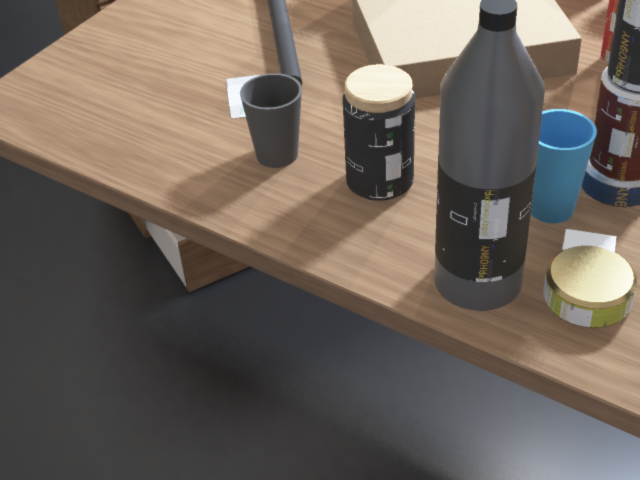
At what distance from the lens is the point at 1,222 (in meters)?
2.441

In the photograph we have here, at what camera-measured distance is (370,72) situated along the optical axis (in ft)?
3.536

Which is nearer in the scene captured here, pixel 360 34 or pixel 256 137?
pixel 256 137

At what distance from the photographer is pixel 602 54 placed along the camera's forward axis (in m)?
1.306

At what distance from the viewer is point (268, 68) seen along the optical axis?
1.335 metres

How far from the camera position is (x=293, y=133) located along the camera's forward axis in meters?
1.156

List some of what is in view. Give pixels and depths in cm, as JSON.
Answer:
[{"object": "cup", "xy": [561, 164], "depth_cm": 102.6}, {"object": "bottle", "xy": [487, 163], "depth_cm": 88.0}]

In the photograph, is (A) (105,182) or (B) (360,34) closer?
(A) (105,182)

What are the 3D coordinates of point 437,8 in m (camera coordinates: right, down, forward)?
(0.151, -0.297, 1.321)

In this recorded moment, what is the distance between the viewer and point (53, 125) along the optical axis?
126.7 cm

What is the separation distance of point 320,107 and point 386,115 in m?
0.228

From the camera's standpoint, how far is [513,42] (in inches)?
32.87

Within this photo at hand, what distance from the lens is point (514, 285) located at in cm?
99.8

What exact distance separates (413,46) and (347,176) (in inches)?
8.83

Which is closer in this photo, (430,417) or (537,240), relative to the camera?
(537,240)

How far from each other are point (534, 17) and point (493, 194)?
0.473m

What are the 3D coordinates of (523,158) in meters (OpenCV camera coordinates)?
(0.175, -0.070, 0.886)

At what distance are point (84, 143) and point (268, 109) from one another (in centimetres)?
25.9
